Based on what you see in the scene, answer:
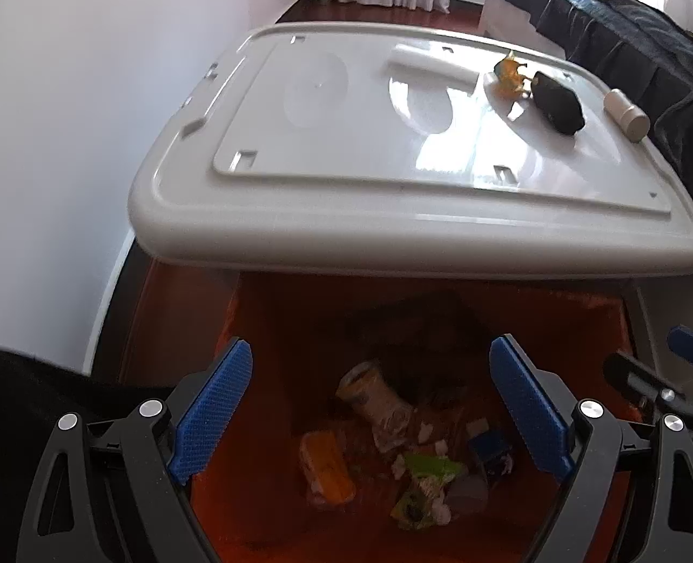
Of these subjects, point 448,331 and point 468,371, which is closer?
point 448,331

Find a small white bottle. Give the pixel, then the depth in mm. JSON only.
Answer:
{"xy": [627, 114], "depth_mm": 291}

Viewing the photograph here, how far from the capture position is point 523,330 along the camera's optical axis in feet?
0.989

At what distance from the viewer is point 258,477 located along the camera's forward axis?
26.4cm

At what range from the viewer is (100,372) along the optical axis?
16.83 inches

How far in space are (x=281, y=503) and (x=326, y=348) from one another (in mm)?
202

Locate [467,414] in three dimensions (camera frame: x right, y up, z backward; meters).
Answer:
(0.179, -0.205, -0.455)

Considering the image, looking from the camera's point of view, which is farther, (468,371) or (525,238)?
(468,371)

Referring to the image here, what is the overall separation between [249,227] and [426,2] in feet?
6.792

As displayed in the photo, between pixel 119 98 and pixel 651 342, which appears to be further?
pixel 119 98

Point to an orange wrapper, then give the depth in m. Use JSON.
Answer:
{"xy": [507, 73], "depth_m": 0.321}

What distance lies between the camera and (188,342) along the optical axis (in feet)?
1.712

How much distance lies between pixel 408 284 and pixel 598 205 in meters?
0.202

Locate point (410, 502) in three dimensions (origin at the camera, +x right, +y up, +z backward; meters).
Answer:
(0.080, -0.307, -0.378)

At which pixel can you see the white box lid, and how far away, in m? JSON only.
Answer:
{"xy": [370, 162], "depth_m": 0.257}

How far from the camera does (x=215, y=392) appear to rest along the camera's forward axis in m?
0.089

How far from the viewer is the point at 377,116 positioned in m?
0.290

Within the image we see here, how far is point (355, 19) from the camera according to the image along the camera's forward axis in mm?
1333

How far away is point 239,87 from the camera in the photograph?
31.8 centimetres

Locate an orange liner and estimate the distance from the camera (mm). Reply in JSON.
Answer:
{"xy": [273, 324], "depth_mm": 309}

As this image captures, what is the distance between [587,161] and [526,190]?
0.128 meters

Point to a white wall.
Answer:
(46, 118)
